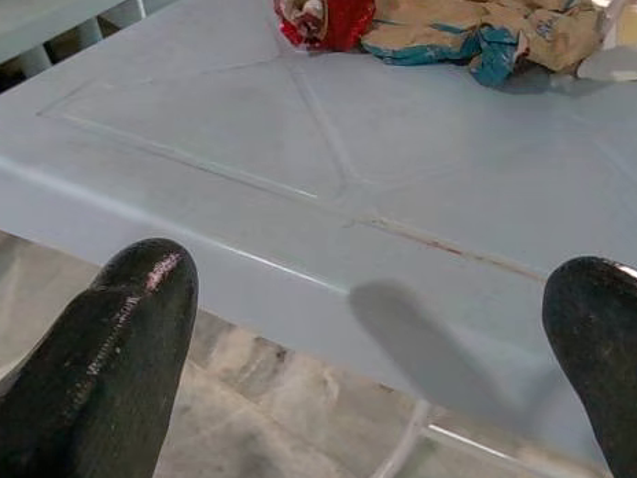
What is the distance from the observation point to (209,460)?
0.885 metres

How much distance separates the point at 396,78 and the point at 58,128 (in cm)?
15.4

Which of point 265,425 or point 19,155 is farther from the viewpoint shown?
point 265,425

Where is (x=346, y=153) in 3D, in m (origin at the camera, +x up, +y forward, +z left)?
(0.035, 0.226, -0.012)

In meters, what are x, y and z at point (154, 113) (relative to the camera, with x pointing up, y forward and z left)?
(0.055, 0.246, 0.072)

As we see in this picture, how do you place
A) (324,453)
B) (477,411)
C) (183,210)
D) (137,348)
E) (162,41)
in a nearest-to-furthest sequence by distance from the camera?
(137,348) < (477,411) < (183,210) < (162,41) < (324,453)

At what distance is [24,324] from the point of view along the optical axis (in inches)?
41.18

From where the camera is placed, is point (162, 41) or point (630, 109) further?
point (162, 41)

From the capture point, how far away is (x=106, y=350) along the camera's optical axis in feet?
0.222

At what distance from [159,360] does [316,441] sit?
2.873 feet

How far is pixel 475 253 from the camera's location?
186 mm

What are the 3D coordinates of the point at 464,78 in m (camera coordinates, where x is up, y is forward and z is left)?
(0.078, 0.270, -0.072)

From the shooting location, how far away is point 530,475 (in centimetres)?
85.5

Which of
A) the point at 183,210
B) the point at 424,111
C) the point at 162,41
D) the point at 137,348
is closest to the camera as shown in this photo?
the point at 137,348

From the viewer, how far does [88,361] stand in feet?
0.216

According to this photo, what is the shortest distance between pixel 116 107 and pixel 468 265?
16.9 centimetres

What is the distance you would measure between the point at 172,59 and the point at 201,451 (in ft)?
2.472

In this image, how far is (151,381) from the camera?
79 millimetres

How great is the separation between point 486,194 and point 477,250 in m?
0.031

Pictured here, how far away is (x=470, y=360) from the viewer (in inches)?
6.34

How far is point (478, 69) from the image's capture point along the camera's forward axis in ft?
0.856

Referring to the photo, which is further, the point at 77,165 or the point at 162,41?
the point at 162,41

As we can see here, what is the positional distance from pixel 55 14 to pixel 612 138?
102.9 cm
